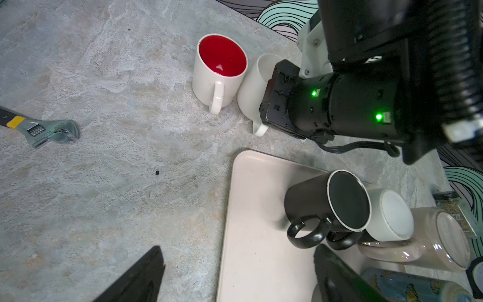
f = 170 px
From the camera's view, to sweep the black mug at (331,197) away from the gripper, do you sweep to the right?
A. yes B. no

A. yes

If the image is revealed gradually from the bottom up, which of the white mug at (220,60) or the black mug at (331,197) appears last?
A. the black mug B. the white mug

B. the white mug

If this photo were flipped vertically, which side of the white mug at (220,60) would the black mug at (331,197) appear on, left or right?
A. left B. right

B. right

